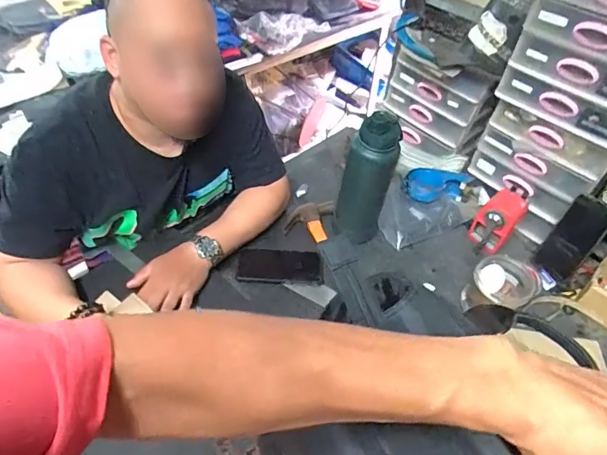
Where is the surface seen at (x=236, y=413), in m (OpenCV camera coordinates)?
(-0.039, 0.109, 0.256)

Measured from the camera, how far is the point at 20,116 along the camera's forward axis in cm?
155.1

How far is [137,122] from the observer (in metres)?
0.743

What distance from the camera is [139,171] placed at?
0.826 m

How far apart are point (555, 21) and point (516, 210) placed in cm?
34.8

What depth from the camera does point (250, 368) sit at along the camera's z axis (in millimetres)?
250

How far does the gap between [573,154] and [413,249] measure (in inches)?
13.92

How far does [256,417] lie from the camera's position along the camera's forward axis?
10.11 inches

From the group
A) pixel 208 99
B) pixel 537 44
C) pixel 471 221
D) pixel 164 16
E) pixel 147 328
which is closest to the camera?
pixel 147 328

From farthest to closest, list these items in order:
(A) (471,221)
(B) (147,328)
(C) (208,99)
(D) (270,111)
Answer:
(D) (270,111) > (A) (471,221) > (C) (208,99) > (B) (147,328)

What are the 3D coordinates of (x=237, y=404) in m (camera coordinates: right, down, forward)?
(-0.038, 0.102, 0.254)

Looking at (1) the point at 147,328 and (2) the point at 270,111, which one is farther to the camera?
(2) the point at 270,111

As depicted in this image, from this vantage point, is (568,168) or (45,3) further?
(45,3)

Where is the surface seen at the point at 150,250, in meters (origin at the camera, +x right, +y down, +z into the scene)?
(-0.324, 0.049, 0.920)

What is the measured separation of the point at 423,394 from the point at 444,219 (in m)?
0.749

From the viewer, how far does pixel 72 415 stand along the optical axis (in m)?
0.213

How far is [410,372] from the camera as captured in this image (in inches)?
10.22

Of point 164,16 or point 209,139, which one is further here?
point 209,139

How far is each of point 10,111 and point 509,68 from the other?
1612mm

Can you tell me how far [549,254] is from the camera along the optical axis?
0.925m

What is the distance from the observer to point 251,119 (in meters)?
0.813

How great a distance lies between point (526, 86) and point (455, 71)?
162 millimetres

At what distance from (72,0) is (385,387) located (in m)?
2.565
